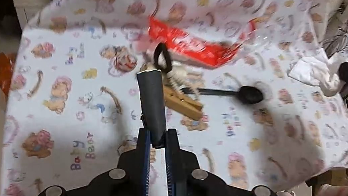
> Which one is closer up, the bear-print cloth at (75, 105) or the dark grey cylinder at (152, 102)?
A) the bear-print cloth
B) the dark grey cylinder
B
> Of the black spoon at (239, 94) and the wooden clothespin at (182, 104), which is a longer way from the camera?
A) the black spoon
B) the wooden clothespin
A
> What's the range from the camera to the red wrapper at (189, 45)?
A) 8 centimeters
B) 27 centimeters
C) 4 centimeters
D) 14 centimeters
B
